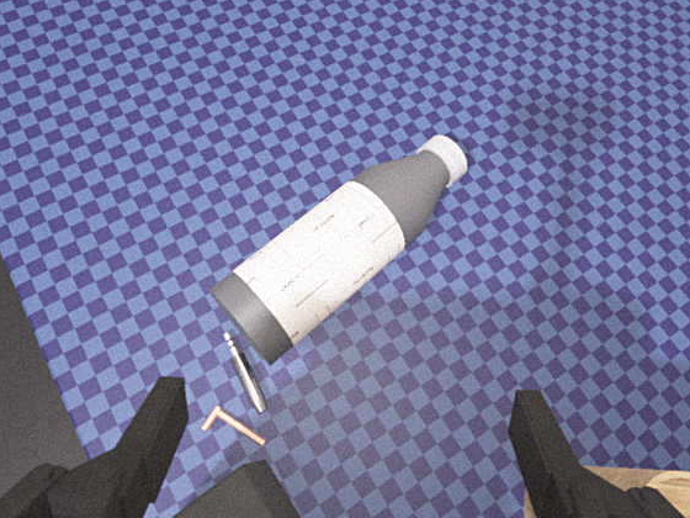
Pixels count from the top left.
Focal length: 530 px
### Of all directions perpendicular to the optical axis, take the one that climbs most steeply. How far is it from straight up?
70 deg

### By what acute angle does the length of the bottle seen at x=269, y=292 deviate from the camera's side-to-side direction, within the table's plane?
42 deg

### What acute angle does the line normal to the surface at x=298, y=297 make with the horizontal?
60 deg

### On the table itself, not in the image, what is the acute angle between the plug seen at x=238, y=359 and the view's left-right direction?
61 deg

